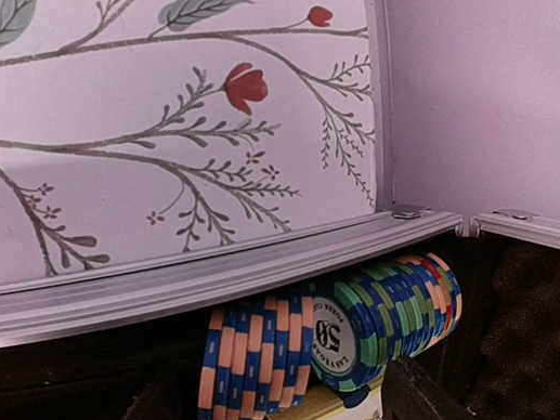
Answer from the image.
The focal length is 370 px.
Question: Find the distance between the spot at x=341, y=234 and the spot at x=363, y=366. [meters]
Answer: The distance is about 0.046m.

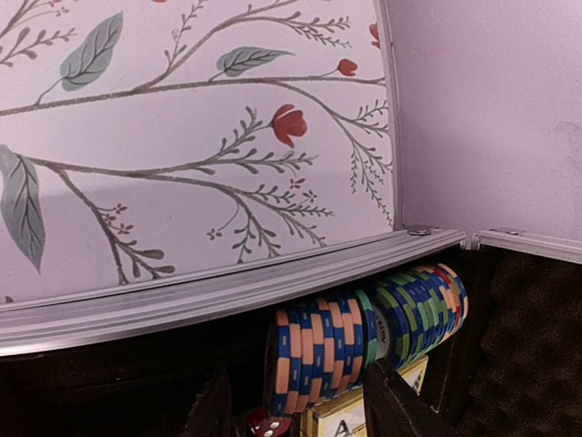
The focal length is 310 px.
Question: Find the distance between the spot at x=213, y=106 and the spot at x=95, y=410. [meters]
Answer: The distance is about 0.117m.

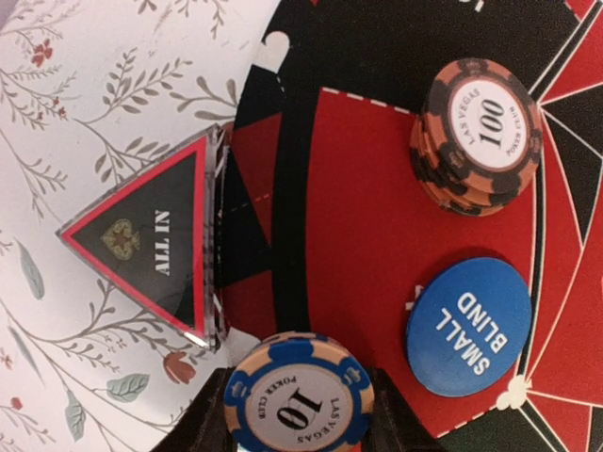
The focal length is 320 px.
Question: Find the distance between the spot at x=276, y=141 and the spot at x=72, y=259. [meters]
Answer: The distance is about 0.085m.

